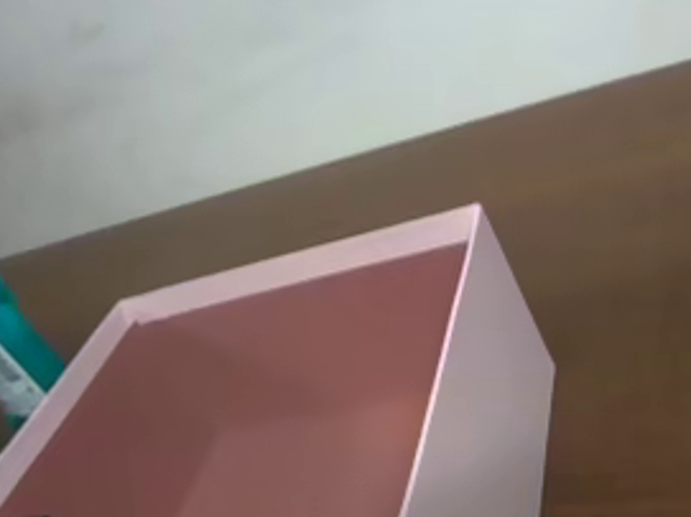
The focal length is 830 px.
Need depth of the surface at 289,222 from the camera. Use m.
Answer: 0.659 m.
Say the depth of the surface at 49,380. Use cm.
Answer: 48.7 cm.
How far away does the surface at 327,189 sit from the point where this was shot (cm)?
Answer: 67.8 cm.
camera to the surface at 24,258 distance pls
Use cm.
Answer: 89.8 cm.
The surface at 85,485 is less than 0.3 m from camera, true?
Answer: No.
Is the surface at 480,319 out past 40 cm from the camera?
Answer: No.
